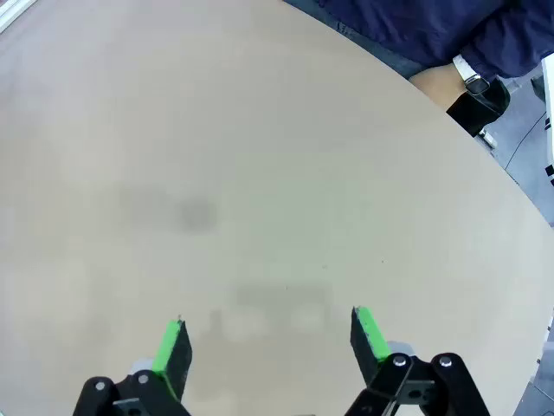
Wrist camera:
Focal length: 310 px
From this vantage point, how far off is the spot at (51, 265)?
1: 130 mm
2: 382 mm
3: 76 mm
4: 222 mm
4
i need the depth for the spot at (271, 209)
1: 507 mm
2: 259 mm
2
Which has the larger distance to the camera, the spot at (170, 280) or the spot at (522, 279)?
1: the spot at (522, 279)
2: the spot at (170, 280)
1
